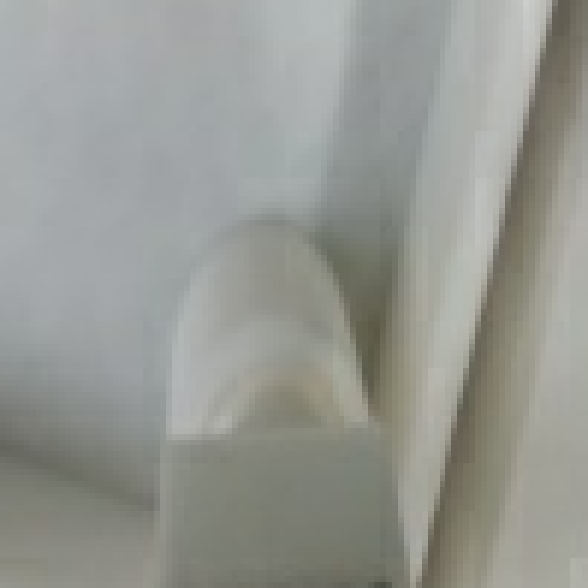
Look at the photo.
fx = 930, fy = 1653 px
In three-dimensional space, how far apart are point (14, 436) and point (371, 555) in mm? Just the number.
76
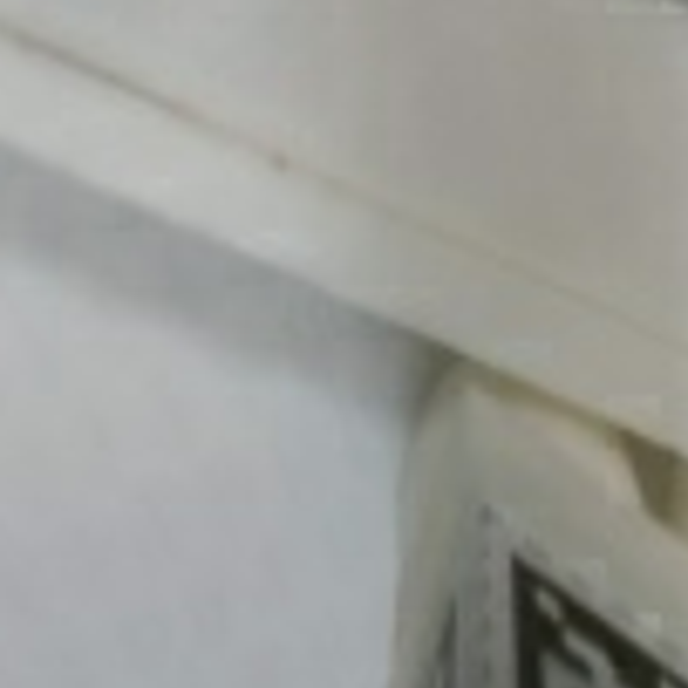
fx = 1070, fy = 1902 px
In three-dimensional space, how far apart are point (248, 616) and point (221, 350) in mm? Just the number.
22
